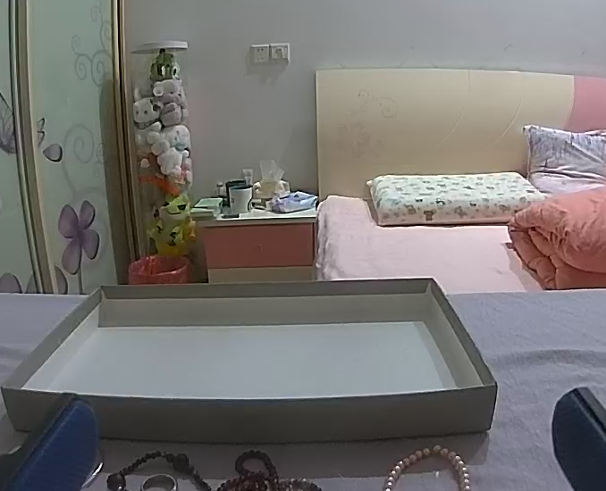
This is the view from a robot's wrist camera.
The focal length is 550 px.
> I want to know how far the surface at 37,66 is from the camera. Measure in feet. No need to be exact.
~5 feet
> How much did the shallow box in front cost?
I can't tell the box's price from a photo.
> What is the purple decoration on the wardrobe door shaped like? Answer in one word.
Flower
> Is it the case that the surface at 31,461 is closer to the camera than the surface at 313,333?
yes
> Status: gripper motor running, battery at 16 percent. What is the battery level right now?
The battery is at 16 percent.
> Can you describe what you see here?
This is a bedroom with an empty shallow box on a grey cloth in front, and several beaded pieces of jewelry lying near it. Behind are a bed with pink bedding, a small nightstand with items on it, and a tall clear column filled with stuffed toys. A wardrobe with floral doors stands on the left.
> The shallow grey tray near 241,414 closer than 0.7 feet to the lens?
no
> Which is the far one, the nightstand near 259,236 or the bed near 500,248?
the nightstand
